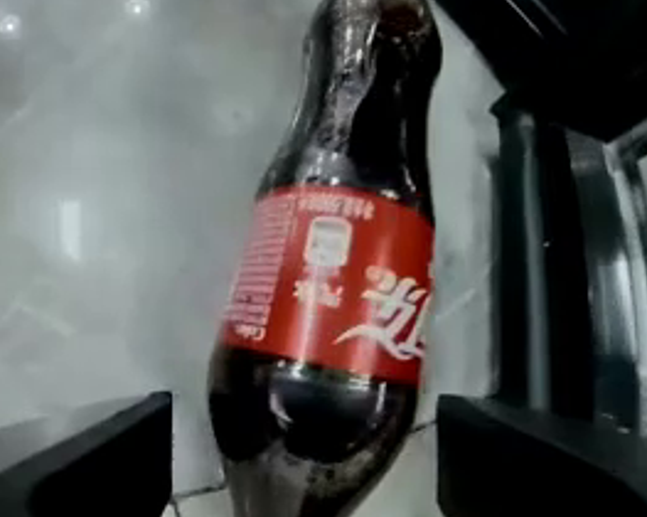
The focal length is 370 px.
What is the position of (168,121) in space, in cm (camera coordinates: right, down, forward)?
(-7.2, -6.3, 15.5)

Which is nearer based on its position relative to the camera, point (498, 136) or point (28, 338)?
point (28, 338)

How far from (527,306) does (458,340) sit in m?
0.044

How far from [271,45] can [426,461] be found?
21.9 centimetres

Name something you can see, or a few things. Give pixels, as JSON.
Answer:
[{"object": "smooth red label", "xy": [338, 279]}]

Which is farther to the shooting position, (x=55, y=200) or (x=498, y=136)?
(x=498, y=136)

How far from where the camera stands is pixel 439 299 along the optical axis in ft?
0.555

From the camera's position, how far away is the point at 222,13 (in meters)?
0.180

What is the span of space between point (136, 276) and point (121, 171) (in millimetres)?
48

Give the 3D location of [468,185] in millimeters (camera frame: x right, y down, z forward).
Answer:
(77, -38, 187)

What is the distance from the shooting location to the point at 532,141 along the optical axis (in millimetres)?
142

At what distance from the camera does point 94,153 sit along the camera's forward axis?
0.142 metres

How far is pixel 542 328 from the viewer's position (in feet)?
0.409

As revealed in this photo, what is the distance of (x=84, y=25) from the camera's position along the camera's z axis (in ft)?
0.517

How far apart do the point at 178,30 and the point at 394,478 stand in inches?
9.57

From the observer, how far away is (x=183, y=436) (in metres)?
0.122

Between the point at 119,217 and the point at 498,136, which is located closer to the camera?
the point at 119,217

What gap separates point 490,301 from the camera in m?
0.177
